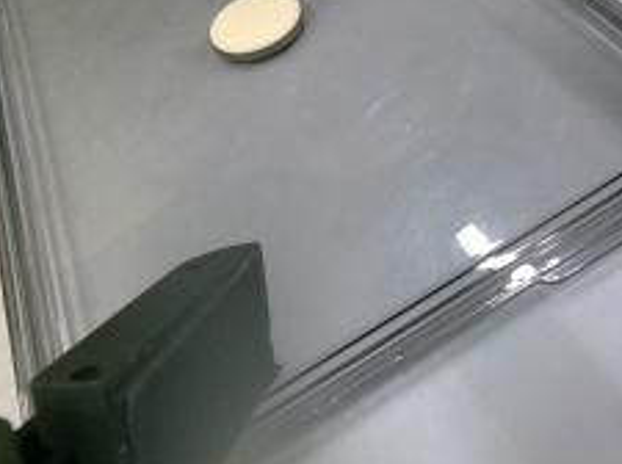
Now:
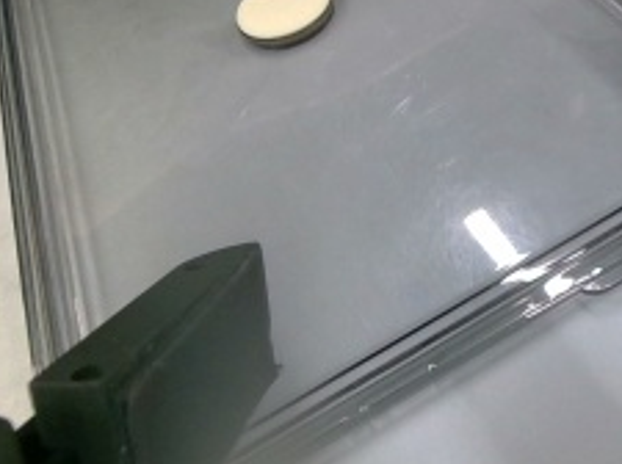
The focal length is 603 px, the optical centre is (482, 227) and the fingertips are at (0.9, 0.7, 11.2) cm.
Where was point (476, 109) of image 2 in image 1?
[441, 113]
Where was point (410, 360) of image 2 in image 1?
[379, 352]
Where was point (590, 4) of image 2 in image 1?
[548, 12]
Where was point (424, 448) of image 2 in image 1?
[394, 436]
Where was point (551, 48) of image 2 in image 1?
[512, 54]
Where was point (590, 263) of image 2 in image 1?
[551, 253]
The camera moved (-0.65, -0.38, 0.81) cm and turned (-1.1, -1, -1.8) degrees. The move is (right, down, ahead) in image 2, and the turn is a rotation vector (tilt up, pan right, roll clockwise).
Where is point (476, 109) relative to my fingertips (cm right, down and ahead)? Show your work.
Same point in image 1: (441, 113)
Lens distortion: small
Without the rotation = (441, 113) rotated by (1.1, 1, 1.8) degrees = (455, 100)
Parallax in x = 455 - 476 = -21 px
Pixels from centre = 455 - 482 = -27 px
Depth = (focal length * move right - pixels from centre * move ahead) / parallax = (603 * (-0.65) - (-27) * 0.81) / (-21) = (-391.95 - (-21.87)) / (-21) = -370.08 / (-21) = 17.6 cm
Right of the camera = (x - centre x) * depth / focal length = (476 - 482) * 17.6 / 603 = -0.2 cm
Down from the camera = (y - centre y) * depth / focal length = (109 - 227) * 17.6 / 603 = -3.4 cm
Offset = (right, down, depth) - fingertips = (-0.2, -3.4, 17.6) - (0.9, 0.7, 11.2) = (-1.1, -4.1, 6.4) cm
If I closed now, would that point be between the fingertips? no
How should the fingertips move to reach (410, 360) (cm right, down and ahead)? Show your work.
Same point in image 1: (379, 352)
Lens distortion: small
Without the rotation = (379, 352) rotated by (1.1, 1, 1.8) degrees = (386, 337)
Parallax in x = 386 - 410 = -24 px
Pixels from centre = 386 - 482 = -96 px
Depth = (focal length * move right - pixels from centre * move ahead) / parallax = (603 * (-0.65) - (-96) * 0.81) / (-24) = (-391.95 - (-77.76)) / (-24) = -314.19 / (-24) = 13.1 cm
Right of the camera = (x - centre x) * depth / focal length = (410 - 482) * 13.1 / 603 = -1.6 cm
Down from the camera = (y - centre y) * depth / focal length = (360 - 227) * 13.1 / 603 = 2.9 cm
Offset = (right, down, depth) - fingertips = (-1.6, 2.9, 13.1) - (0.9, 0.7, 11.2) = (-2.5, 2.2, 1.9) cm
If I closed now, would that point be between the fingertips? no
